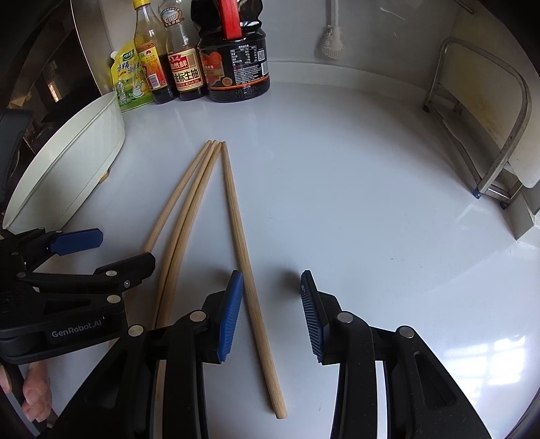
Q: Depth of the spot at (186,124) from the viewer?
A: 24.3 cm
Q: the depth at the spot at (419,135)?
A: 20.8 cm
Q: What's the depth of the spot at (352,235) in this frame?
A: 14.2 cm
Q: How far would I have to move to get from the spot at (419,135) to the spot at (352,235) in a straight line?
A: 20.6 cm
